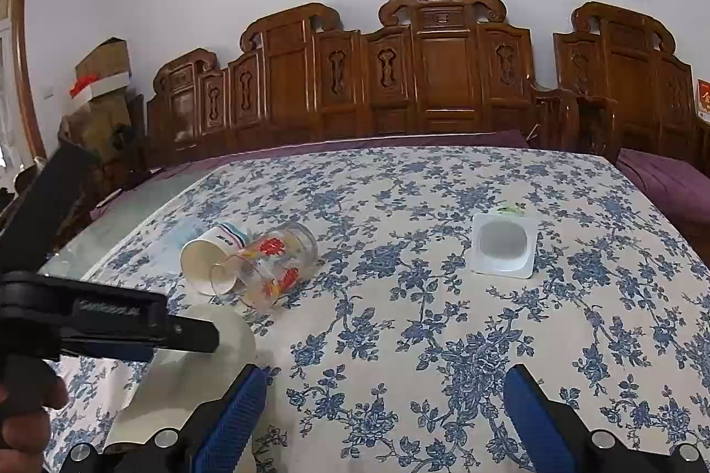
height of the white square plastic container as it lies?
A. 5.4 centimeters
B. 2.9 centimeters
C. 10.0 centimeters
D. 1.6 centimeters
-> A.
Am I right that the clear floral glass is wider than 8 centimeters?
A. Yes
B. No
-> B.
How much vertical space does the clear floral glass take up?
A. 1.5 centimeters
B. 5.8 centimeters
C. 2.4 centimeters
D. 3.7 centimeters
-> B.
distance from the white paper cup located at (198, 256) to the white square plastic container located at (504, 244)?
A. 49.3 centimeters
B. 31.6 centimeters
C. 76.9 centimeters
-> B.
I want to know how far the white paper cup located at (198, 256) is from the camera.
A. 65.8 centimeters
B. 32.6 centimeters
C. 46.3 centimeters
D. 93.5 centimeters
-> B.
